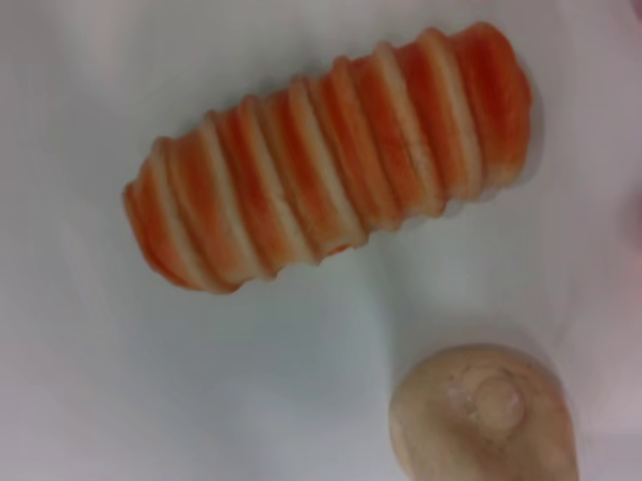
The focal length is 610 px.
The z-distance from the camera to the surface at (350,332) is 23.4 centimeters.
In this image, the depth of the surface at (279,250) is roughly 20.8 centimeters.
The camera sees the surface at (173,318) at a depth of 24.1 centimeters.
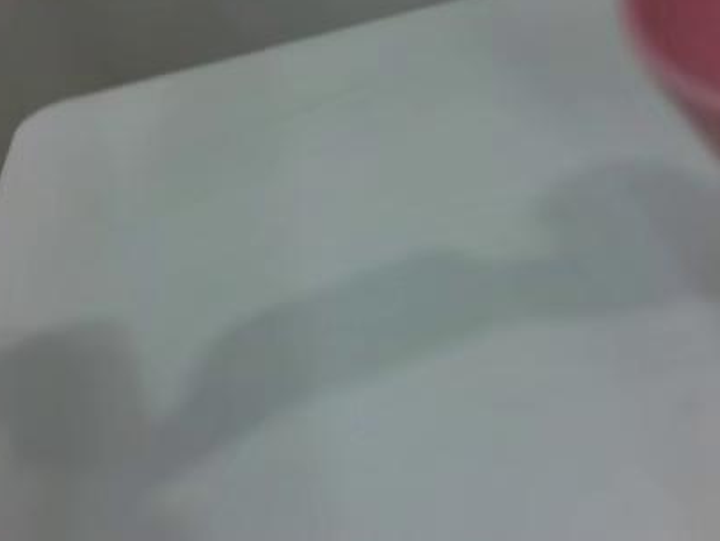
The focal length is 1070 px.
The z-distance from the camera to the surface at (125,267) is 45.9 centimeters.
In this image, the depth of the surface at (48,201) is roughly 52.2 centimeters.
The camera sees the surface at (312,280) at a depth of 42.2 centimeters.
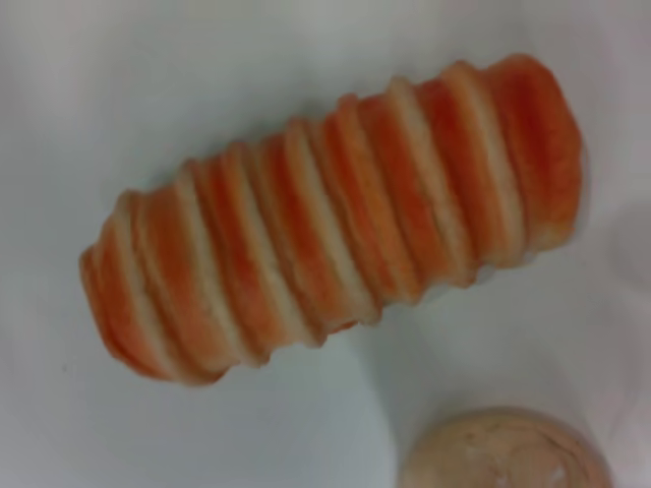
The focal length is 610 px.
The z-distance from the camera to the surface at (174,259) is 16.7 centimeters.
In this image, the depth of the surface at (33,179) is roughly 20.2 centimeters.
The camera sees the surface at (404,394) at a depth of 19.3 centimeters.
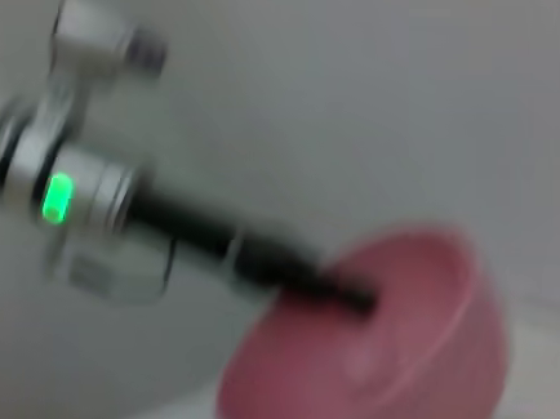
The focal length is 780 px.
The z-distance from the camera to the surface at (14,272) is 104.4 centimeters.
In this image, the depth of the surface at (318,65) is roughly 89.4 centimeters.
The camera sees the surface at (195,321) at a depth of 103.6 centimeters.
